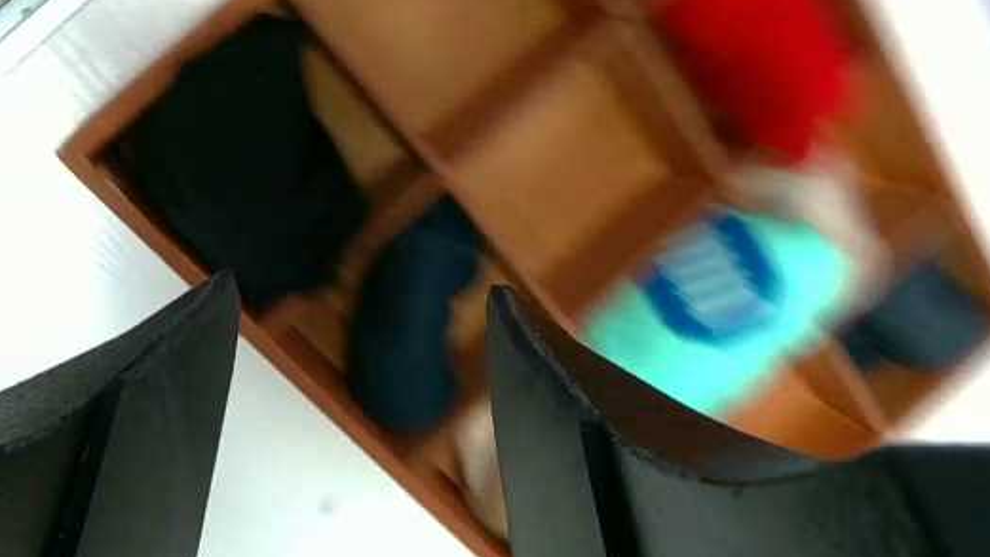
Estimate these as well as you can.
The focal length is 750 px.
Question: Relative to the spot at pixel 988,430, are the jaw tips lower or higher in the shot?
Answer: higher

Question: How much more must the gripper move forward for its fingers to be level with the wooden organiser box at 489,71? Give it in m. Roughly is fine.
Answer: roughly 0.15 m

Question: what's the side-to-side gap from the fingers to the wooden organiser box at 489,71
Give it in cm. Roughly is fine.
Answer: right: 4 cm

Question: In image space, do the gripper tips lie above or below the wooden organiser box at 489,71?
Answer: below

